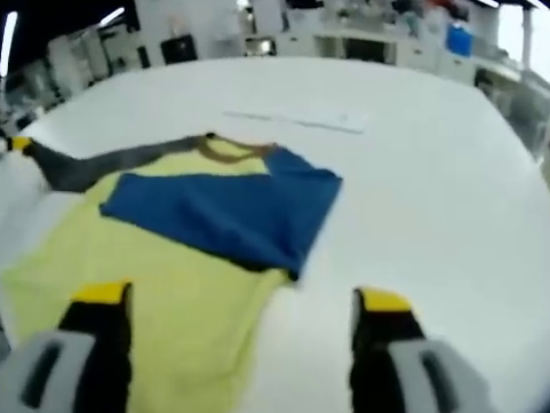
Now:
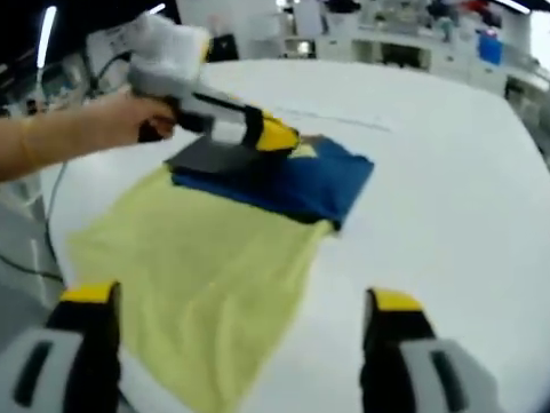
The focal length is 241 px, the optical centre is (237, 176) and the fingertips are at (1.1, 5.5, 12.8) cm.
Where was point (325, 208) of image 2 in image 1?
[278, 250]
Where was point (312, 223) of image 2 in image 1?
[263, 268]
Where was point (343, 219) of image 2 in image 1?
[302, 261]
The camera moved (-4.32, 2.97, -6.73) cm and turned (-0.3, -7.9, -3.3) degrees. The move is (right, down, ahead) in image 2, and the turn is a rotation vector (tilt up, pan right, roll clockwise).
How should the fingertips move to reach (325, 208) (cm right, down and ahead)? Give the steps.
Match in image 1: (278, 250)
Lens distortion: small
With the camera's turn undone = (278, 250) rotated by (0.3, 7.9, 3.3) degrees = (309, 254)
Parallax in y = 254 - 208 = 46 px
Pixels from centre = 254 - 176 = 78 px
Depth = (focal length * move down - pixels from centre * move ahead) / parallax = (241 * 2.97 - 78 * (-6.73)) / 46 = (715.77 - (-524.94)) / 46 = 1240.71 / 46 = 27.0 cm
Right of the camera: about 10.4 cm
Down from the camera: about 3.9 cm
Offset = (right, down, depth) - fingertips = (10.4, 3.9, 27.0) - (1.1, 5.5, 12.8) = (9.3, -1.6, 14.2) cm
Between the fingers? no
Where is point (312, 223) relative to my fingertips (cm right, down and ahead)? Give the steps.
Match in image 1: (263, 268)
Lens distortion: small
With the camera's turn undone = (263, 268) rotated by (0.3, 7.9, 3.3) degrees = (292, 271)
Parallax in y = 271 - 223 = 48 px
Pixels from centre = 271 - 176 = 95 px
Depth = (focal length * move down - pixels from centre * move ahead) / parallax = (241 * 2.97 - 95 * (-6.73)) / 48 = (715.77 - (-639.35)) / 48 = 1355.12 / 48 = 28.2 cm
Right of the camera: about 9.3 cm
Down from the camera: about 5.9 cm
Offset = (right, down, depth) - fingertips = (9.3, 5.9, 28.2) - (1.1, 5.5, 12.8) = (8.2, 0.4, 15.4) cm
Between the fingers? no
